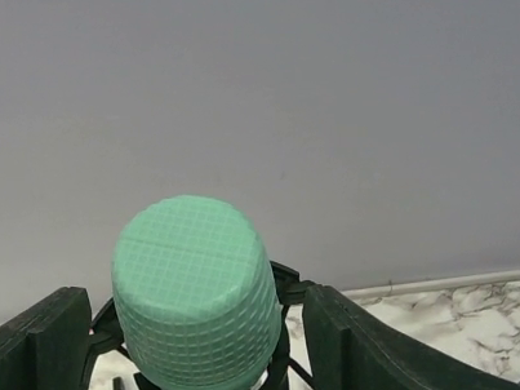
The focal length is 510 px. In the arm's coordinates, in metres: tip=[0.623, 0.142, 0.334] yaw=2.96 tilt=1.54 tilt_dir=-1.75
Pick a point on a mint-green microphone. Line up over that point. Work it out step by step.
Mint-green microphone: pixel (195, 307)
Spot straight below the gripper: (195, 299)
Gap right in the picture ~ 0.005 m
Gap up in the picture ~ -0.021 m
Picture right, in the arm's axes = (cos(yaw), sin(yaw)) = (cos(2.96), sin(2.96)) = (-0.984, 0.181)
Picture up, in the arm's axes = (-sin(yaw), cos(yaw)) = (-0.181, -0.984)
Move = gap right * picture right + gap up * picture up = 0.005 * (-0.984, 0.181) + (-0.021) * (-0.181, -0.984) = (-0.001, 0.022) m
New position = tip + move = (0.623, 0.142) + (-0.001, 0.022) = (0.622, 0.164) m
Length of the move = sqrt((-0.001)**2 + 0.022**2) = 0.022 m
Lined up to begin with (within 0.02 m)? 0.022 >= 0.02, so no
